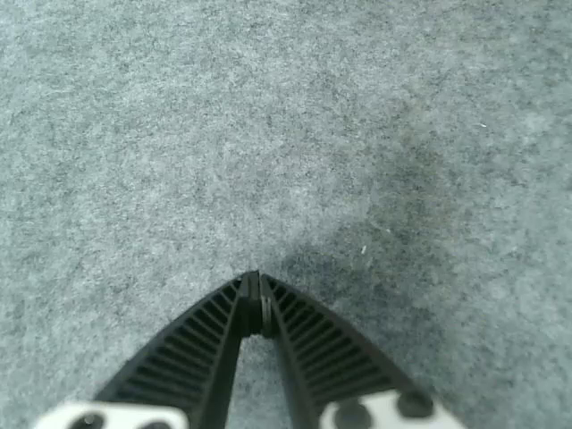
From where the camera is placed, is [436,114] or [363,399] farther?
[436,114]

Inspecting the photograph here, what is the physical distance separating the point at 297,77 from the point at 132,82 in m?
0.083

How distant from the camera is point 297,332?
0.328ft

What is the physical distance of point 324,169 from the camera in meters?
0.179

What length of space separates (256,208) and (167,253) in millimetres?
42

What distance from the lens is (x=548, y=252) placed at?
6.23 inches

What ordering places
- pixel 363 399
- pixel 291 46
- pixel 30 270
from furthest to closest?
pixel 291 46 > pixel 30 270 > pixel 363 399

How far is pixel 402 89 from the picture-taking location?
0.191m

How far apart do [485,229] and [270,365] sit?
101mm

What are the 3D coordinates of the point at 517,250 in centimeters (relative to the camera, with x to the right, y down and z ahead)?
(9.2, 1.4, 15.9)

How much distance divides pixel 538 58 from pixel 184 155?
0.173 meters

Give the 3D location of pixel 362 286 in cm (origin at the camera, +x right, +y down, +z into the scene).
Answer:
(3.0, 2.8, 15.9)

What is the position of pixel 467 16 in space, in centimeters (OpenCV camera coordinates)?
(9.3, -10.0, 20.5)

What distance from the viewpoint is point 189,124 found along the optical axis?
19.3 centimetres

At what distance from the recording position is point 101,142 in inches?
7.57

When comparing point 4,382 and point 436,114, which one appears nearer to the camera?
point 4,382

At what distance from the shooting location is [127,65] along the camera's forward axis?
209 mm

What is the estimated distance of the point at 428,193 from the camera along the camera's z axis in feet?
0.561

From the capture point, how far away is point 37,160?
19.1 centimetres

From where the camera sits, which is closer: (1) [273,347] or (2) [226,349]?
(2) [226,349]

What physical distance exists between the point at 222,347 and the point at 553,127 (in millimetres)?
172

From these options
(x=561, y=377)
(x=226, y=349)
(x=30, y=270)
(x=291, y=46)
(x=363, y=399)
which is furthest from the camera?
(x=291, y=46)

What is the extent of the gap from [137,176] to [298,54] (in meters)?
0.100
